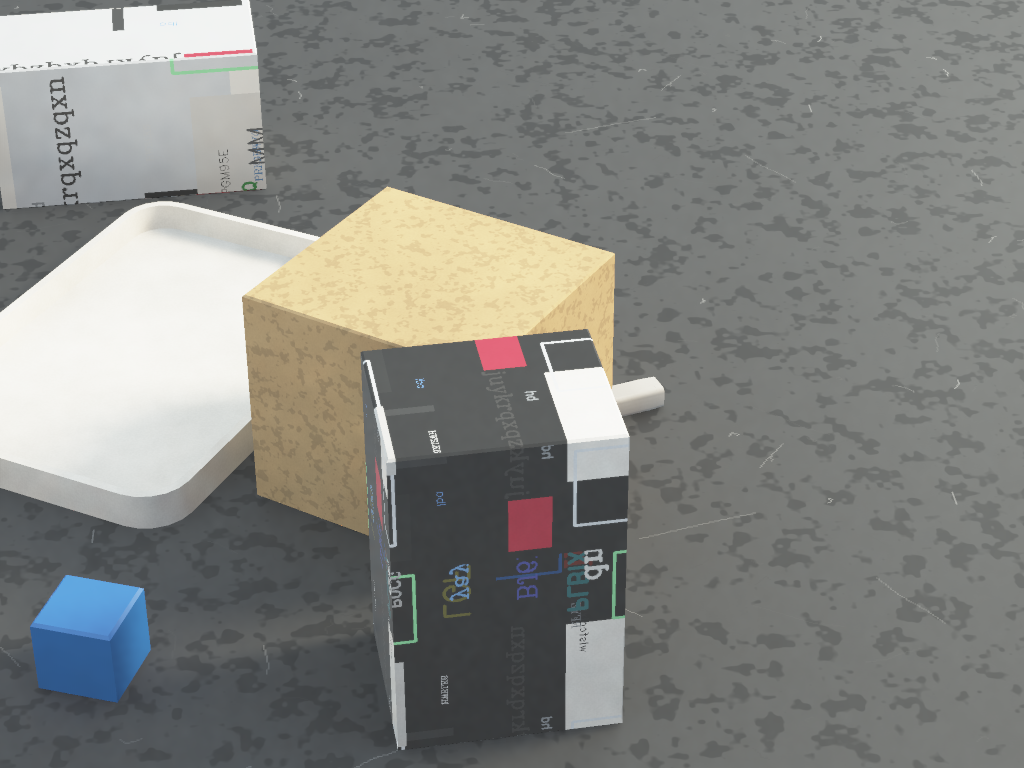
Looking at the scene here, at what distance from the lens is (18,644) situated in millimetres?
869

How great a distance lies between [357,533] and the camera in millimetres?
923

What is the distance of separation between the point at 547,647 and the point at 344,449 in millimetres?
137

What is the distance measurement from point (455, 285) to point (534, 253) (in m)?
0.037

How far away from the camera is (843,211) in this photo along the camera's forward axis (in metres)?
1.127

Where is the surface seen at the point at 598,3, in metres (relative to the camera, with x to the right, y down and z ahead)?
(0.047, -0.206, 1.320)

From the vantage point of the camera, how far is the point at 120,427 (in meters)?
0.978

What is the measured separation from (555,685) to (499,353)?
113 millimetres

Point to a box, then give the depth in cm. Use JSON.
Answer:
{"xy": [496, 536], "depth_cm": 77.8}

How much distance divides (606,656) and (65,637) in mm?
185

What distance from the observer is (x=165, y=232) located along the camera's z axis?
1.109 meters

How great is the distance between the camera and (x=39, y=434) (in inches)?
38.35

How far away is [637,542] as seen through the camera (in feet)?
3.010

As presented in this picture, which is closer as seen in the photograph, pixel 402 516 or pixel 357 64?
pixel 402 516

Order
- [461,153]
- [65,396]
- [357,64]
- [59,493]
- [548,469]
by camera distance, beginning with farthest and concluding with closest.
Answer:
1. [357,64]
2. [461,153]
3. [65,396]
4. [59,493]
5. [548,469]

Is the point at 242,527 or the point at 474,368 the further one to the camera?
the point at 242,527

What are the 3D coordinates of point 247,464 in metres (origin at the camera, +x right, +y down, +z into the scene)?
(-0.104, 0.032, 0.961)

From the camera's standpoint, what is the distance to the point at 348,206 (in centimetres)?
113.4
